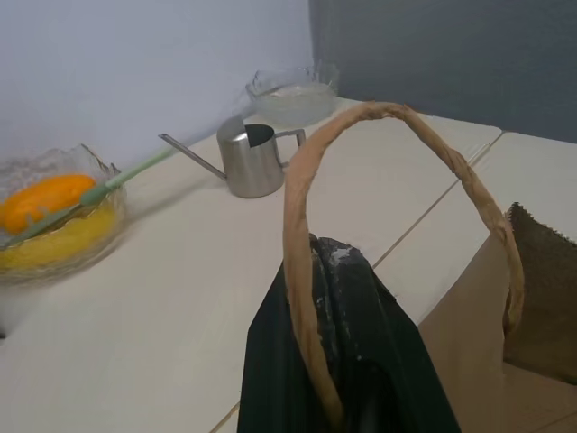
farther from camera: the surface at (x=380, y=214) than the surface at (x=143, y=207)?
No.
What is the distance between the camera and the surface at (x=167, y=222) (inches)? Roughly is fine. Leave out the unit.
17
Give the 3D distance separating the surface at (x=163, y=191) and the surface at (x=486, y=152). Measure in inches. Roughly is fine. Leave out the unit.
17
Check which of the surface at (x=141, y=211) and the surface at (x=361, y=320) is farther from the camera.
surface at (x=141, y=211)
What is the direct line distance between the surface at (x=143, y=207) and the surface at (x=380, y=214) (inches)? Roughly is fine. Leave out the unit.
12
